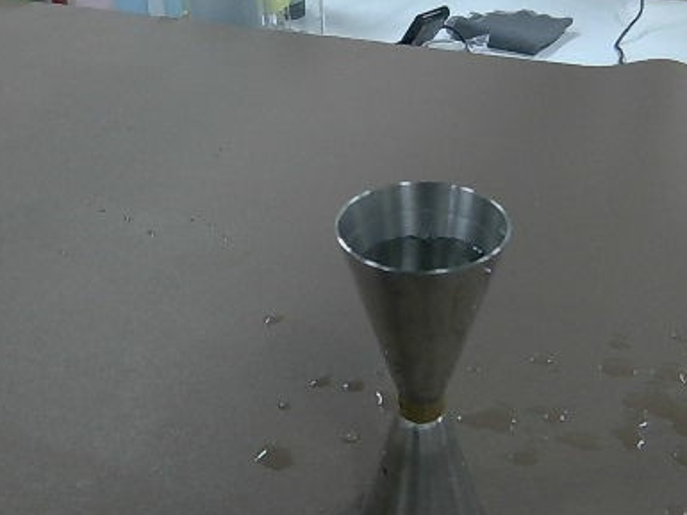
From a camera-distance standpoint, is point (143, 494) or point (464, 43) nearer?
point (143, 494)

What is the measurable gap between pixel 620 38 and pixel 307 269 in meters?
0.743

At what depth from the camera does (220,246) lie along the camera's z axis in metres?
0.437

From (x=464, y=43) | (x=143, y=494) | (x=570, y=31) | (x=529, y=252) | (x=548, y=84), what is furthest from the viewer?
(x=570, y=31)

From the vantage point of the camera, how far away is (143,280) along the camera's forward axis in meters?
0.415

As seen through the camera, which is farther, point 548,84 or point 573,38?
point 573,38

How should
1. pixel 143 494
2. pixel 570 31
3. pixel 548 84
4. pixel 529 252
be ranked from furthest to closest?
pixel 570 31 > pixel 548 84 > pixel 529 252 > pixel 143 494

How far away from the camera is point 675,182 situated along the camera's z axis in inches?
18.65

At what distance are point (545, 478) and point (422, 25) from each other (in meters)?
0.708

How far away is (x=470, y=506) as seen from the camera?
0.278 metres

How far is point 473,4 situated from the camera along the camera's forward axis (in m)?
1.153

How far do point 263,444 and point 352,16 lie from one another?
0.901 metres

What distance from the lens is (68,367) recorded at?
0.360 m

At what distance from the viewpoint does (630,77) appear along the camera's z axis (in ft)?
1.992

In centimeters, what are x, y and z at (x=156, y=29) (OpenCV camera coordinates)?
(-17.2, -21.1, 75.9)

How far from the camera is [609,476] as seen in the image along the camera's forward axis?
11.69 inches

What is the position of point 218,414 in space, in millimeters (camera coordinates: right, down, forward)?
(-49, 62, 332)

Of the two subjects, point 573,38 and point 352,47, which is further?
point 573,38

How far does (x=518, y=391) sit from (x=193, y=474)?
13.0cm

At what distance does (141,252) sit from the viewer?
43.6 cm

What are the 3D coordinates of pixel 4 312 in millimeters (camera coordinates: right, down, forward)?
(-159, 26, 396)

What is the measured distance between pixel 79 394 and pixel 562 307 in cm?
21.4

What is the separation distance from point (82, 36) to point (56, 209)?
332 millimetres
